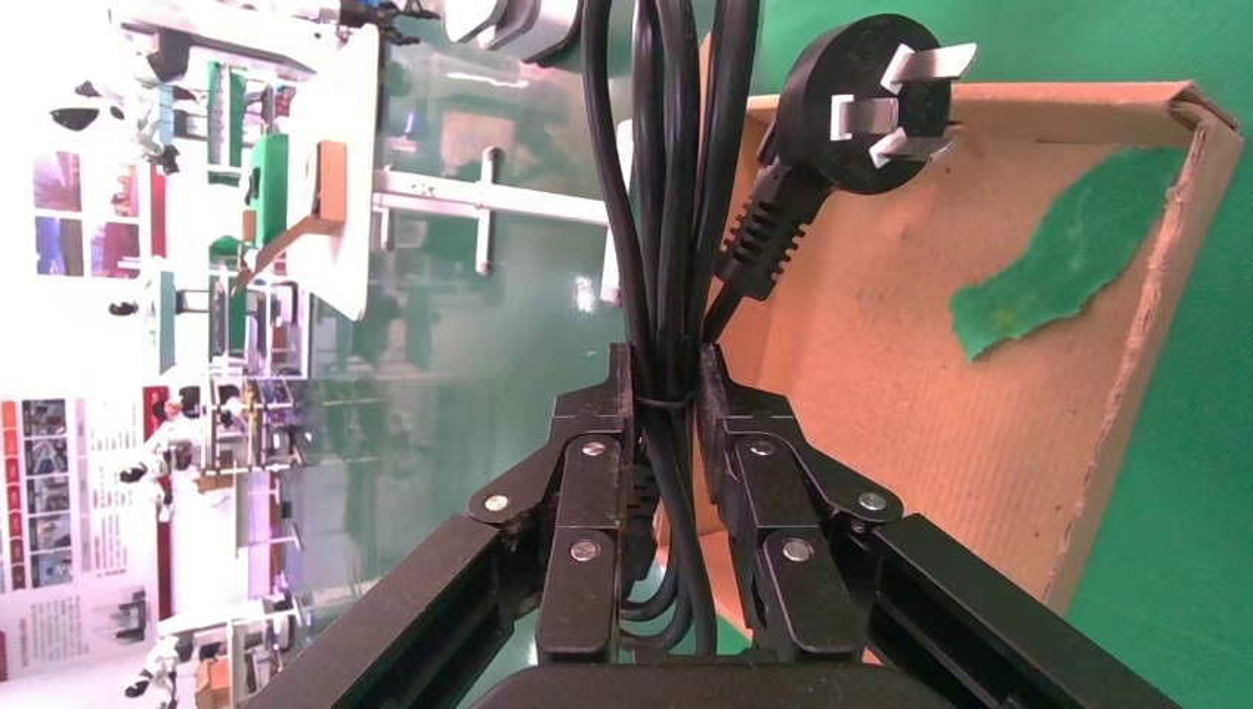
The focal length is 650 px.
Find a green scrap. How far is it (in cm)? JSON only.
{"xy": [1066, 250], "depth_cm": 23.9}
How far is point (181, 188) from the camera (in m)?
3.373
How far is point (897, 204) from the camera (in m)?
0.296
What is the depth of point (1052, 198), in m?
0.243
